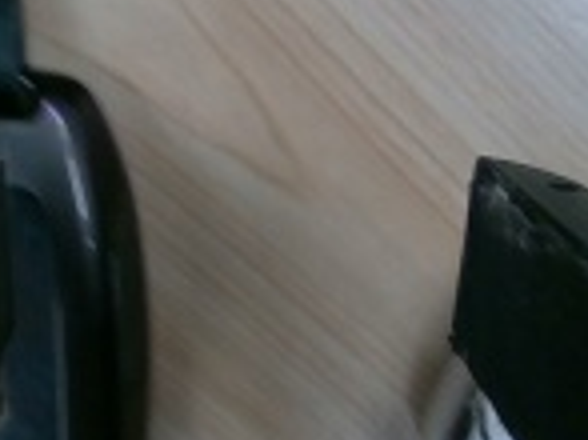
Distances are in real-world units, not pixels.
spatial distance the point at x=150, y=154 to the point at x=98, y=438 ... 42 mm
viewer distance to the point at x=150, y=154 ... 130 mm
estimated depth of the point at x=174, y=174 ... 131 mm
point-to-point distance the point at x=130, y=34–the point at x=174, y=174 ... 22 mm
Euclidean the point at x=246, y=250–the point at x=486, y=290 ... 47 mm
